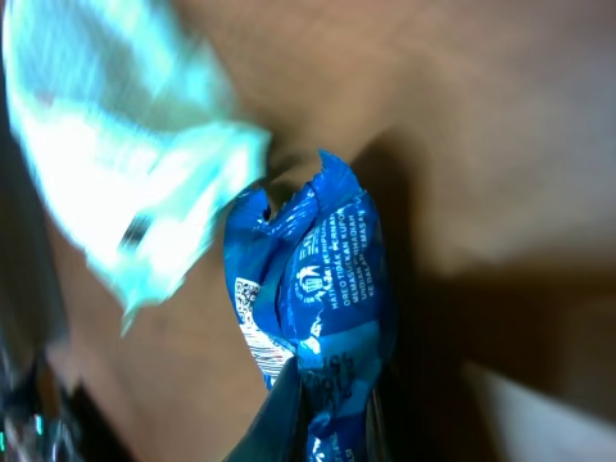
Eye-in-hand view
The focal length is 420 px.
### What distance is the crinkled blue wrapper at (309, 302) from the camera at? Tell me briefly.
I'd estimate 75 mm.

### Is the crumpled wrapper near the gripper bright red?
No, it's blue

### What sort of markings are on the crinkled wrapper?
White printed text and a small logo

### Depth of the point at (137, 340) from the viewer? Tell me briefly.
I'd say 243 mm.

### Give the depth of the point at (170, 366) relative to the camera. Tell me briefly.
It's about 220 mm away.

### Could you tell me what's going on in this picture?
A gripper is at a crumpled, shiny wrapper with printed text, with a blurry pale bag-like item nearby on a brown surface.

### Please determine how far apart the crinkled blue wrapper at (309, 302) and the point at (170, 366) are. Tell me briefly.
Close to 172 mm.

